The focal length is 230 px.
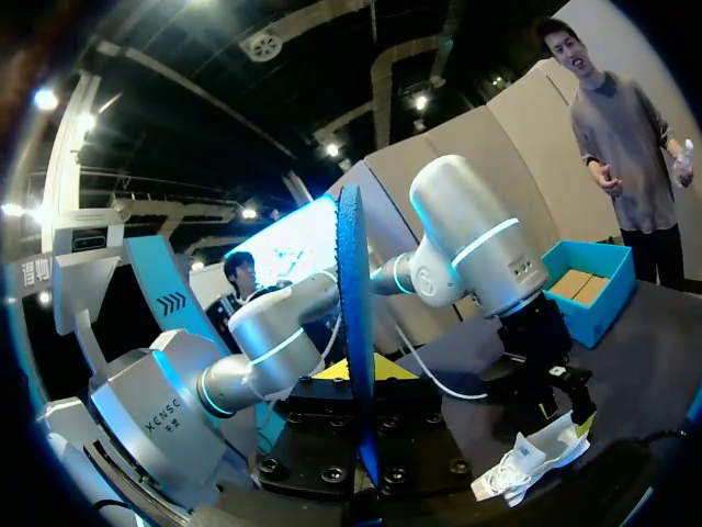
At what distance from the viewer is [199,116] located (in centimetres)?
257.2

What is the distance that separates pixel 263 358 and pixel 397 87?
5902 mm

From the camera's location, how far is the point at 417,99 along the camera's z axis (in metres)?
4.520

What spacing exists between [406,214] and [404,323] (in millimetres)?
1062

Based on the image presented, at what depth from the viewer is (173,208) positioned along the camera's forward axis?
149.85 inches

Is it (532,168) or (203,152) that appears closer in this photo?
(532,168)

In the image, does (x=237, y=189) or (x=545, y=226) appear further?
(x=237, y=189)

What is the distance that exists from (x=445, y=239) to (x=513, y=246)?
77 mm

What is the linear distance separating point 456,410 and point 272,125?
17.185 ft

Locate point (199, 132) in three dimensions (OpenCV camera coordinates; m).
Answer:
(-3.115, -2.559, 2.863)

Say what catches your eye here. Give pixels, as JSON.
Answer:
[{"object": "insole", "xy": [353, 329]}]

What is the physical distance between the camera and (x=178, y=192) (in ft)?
12.120

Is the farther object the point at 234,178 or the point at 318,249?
the point at 234,178

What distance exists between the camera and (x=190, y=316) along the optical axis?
74.99 inches

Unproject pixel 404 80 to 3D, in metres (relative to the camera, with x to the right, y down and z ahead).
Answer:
(0.856, -4.312, 3.908)

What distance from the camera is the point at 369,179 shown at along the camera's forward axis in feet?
5.906

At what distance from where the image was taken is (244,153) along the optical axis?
4.096 m

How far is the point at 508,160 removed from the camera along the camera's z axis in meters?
1.785
